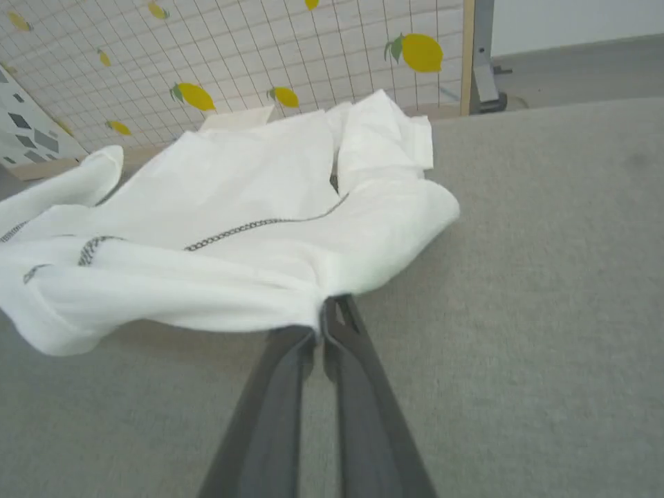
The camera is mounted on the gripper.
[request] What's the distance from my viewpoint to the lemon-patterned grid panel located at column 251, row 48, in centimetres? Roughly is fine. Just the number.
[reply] 77
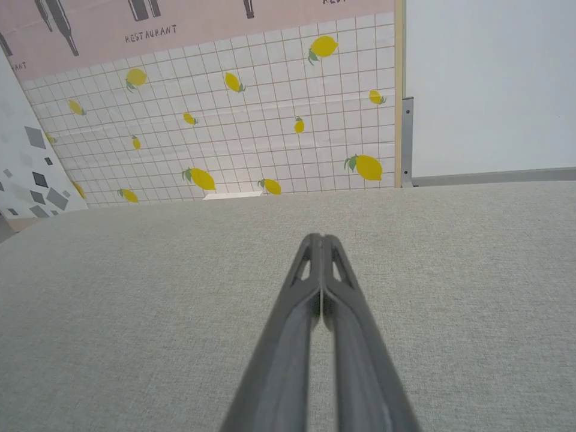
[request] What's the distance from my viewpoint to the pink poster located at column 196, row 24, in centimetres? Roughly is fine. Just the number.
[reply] 83
